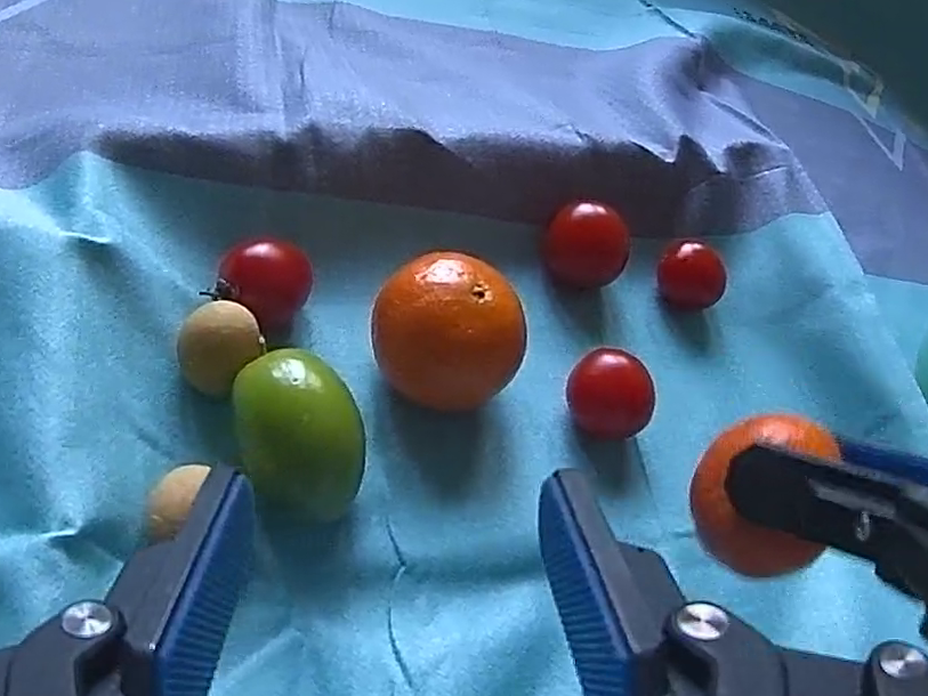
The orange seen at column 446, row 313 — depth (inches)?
7.4 inches
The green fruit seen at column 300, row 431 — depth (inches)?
6.6 inches
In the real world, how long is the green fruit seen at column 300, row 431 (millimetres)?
44 millimetres
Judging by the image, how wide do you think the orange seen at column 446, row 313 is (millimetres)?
44 millimetres
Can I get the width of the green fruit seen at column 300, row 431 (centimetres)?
3.1 centimetres
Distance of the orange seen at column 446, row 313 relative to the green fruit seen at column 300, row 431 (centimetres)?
5.1 centimetres
